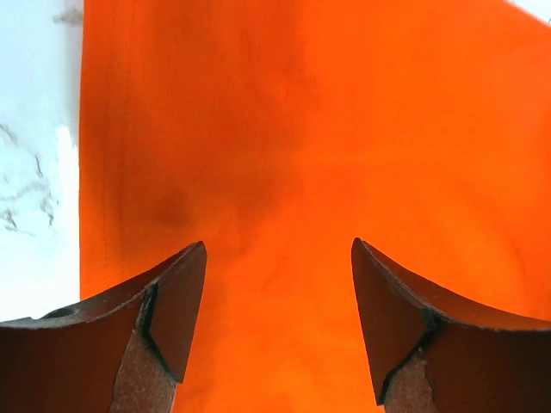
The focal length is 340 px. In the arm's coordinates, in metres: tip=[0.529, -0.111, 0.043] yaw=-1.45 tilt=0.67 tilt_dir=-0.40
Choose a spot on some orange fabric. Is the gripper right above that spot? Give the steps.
Orange fabric: pixel (272, 131)
Where the gripper would land: (258, 231)
Offset right in the picture ≈ 0.007 m
Offset up in the picture ≈ 0.050 m
Picture right, in the arm's axes = (cos(yaw), sin(yaw)) = (cos(-1.45), sin(-1.45)) = (0.121, -0.993)
Picture up, in the arm's axes = (-sin(yaw), cos(yaw)) = (0.993, 0.121)
Move = offset right × picture right + offset up × picture up = 0.007 × (0.121, -0.993) + 0.050 × (0.993, 0.121) = (0.050, -0.001) m
New position = tip + move = (0.529, -0.111) + (0.050, -0.001) = (0.579, -0.112) m
Distance to move = √(0.050² + (-0.001)²) = 0.050 m
Lined up (within 0.02 m)? 0.050 ≥ 0.02, so no
